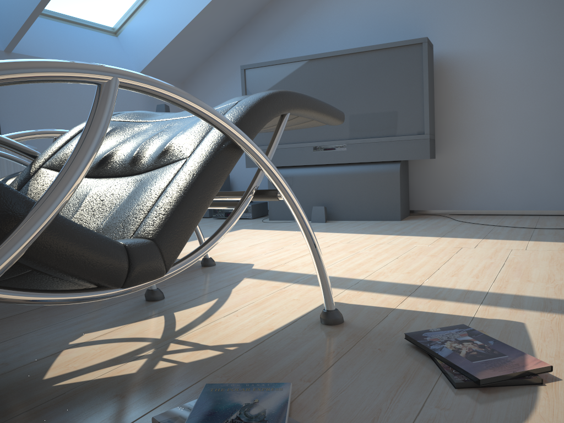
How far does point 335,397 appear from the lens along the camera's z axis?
1.04m

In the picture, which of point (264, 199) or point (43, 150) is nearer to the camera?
point (264, 199)

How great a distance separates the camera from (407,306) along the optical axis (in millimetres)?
1662

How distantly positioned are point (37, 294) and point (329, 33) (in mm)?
4395

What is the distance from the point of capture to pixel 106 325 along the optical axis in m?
1.62

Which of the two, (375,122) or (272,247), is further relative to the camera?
(375,122)

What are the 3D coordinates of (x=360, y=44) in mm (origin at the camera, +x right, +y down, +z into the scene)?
(724, -1543, 4509)

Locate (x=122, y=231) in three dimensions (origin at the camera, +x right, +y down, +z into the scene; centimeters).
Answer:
(-33, 4, 101)

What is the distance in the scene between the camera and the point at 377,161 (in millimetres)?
4087

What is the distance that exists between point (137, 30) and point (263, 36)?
1.27 m

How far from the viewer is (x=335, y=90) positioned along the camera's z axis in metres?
4.19

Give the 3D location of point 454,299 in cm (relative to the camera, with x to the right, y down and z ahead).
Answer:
(61, 31, 172)

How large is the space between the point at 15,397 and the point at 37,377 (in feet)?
0.35

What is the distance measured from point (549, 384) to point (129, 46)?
4.98 m

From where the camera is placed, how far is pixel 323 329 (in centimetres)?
147

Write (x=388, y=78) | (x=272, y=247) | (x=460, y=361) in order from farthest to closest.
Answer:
(x=388, y=78)
(x=272, y=247)
(x=460, y=361)

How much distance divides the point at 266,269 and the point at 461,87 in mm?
2694

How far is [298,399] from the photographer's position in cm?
104

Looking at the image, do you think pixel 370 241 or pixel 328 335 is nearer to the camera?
pixel 328 335

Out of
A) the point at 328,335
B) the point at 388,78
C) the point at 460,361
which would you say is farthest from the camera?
the point at 388,78

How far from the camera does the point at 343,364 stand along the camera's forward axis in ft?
3.96

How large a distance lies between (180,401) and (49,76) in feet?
2.35

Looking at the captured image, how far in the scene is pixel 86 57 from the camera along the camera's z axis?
14.9 feet
